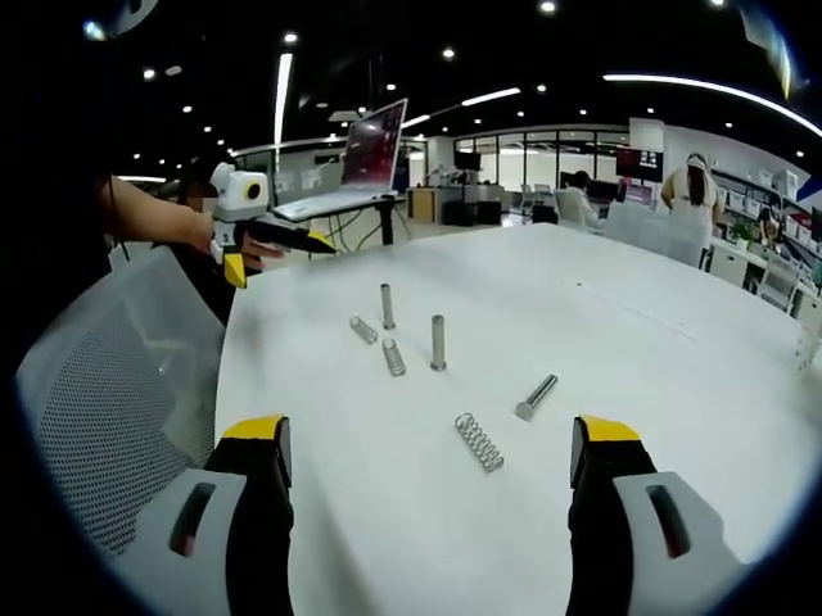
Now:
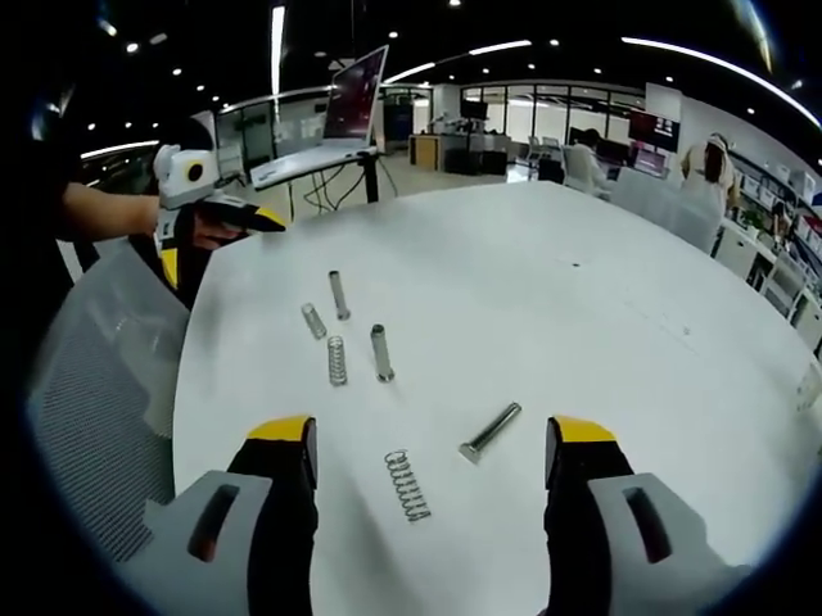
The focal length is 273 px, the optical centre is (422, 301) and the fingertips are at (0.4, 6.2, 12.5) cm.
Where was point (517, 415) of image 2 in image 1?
[554, 385]
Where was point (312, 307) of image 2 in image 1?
[359, 319]
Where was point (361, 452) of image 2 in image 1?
[428, 422]
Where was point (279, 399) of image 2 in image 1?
[337, 393]
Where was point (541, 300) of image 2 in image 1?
[555, 310]
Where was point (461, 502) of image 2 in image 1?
[525, 452]
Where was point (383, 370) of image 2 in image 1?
[437, 360]
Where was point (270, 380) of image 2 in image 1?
[327, 376]
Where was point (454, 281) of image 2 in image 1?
[479, 299]
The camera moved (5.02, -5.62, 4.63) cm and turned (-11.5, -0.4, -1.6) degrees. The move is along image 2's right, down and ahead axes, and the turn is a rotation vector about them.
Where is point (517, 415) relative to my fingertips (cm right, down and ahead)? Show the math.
Same point in image 1: (554, 385)
Lens distortion: noticeable, but triangulation still works here
With the camera's turn undone = (554, 385) rotated by (11.5, 0.4, 1.6) degrees = (549, 331)
Shift in y = 331 − 415 = -84 px
Pixels from centre = 331 − 301 = 30 px
Depth = (focal length × move down − pixels from centre × move ahead) / shift = (273 × (-5.62) − 30 × 4.63) / (-84) = (-1534.26 − 138.9) / (-84) = -1673.16 / (-84) = 19.9 cm
Right of the camera ≈ 7.8 cm
Down from the camera ≈ 9.4 cm
Offset = (right, down, depth) − fingertips = (7.8, 9.4, 19.9) − (0.4, 6.2, 12.5) = (7.4, 3.2, 7.4) cm
Would the fingertips close on that exact spot? no
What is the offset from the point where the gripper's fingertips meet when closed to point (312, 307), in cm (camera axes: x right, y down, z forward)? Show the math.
Same point in image 1: (359, 319)
Lens distortion: too large to triangulate
Depth ≈ 30.3 cm
Right of the camera ≈ -13.0 cm
Down from the camera ≈ 0.7 cm
Offset = (right, down, depth) − fingertips = (-13.0, 0.7, 30.3) − (0.4, 6.2, 12.5) = (-13.4, -5.5, 17.8) cm
Would the fingertips close on that exact spot? no
